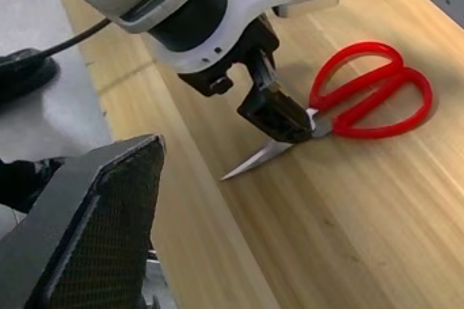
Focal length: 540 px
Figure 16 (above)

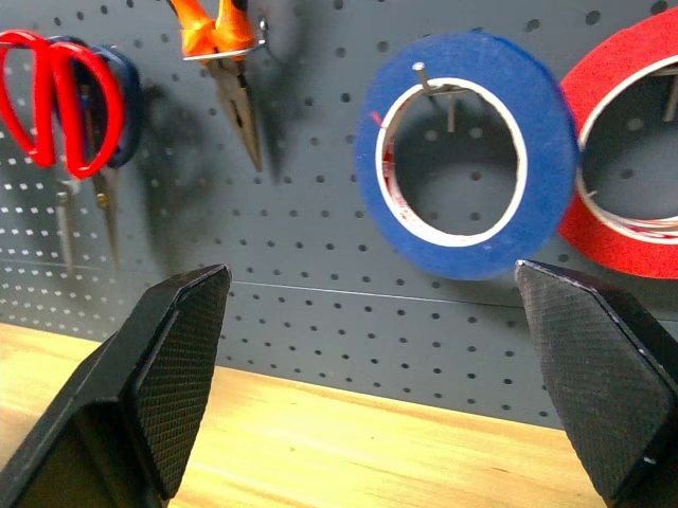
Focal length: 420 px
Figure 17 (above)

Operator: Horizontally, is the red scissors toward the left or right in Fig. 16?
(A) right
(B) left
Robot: A
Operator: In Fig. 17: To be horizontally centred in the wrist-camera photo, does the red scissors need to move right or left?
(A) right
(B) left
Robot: A
